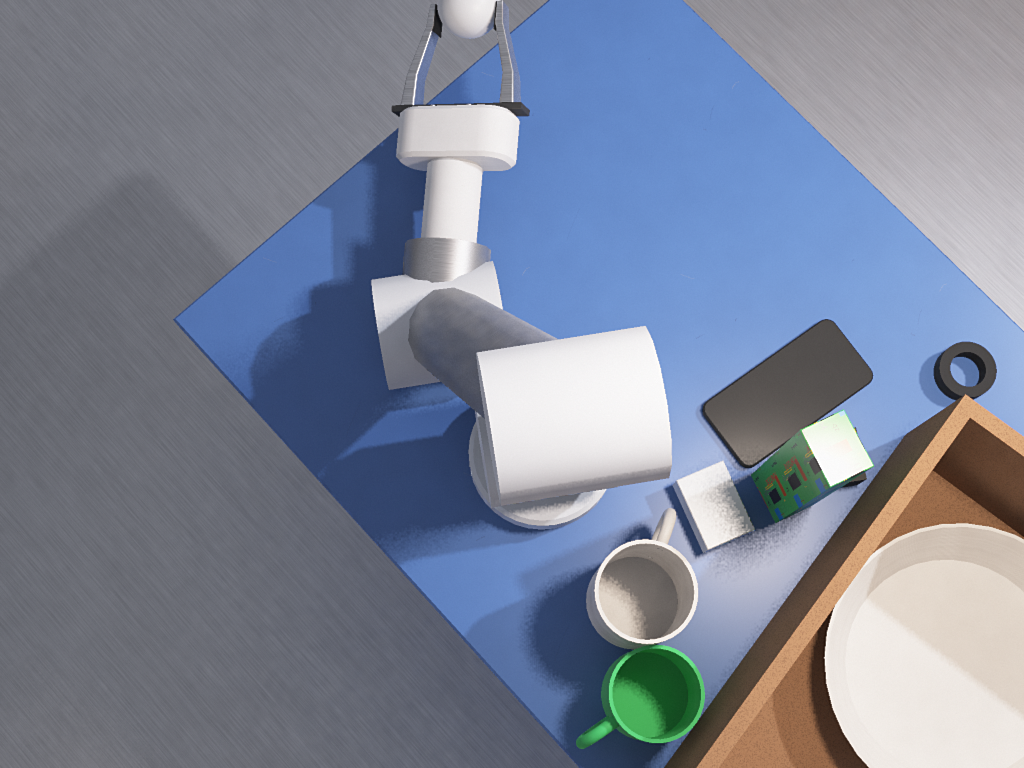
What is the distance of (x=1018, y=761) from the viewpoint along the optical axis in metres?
1.242

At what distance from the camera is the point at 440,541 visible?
1.285 m

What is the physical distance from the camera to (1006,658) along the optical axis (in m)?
1.262

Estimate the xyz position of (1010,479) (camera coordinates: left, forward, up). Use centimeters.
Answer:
(-40.8, 119.5, -7.8)

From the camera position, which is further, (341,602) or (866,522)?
(341,602)

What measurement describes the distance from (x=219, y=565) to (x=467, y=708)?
0.391 m

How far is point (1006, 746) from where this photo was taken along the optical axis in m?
1.246

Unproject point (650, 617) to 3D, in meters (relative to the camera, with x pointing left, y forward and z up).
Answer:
(-0.120, 1.269, -0.203)

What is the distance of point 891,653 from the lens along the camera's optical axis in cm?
126.2

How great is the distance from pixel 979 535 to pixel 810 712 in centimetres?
21.0

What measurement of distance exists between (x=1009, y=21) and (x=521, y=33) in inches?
43.72

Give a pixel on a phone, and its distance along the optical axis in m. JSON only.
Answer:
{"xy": [787, 393], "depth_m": 1.310}

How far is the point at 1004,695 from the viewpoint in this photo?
4.119ft

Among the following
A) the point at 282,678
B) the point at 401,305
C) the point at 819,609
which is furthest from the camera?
the point at 282,678

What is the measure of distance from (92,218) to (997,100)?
1.340m

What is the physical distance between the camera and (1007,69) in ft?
7.141

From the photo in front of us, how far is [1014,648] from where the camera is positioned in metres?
1.264
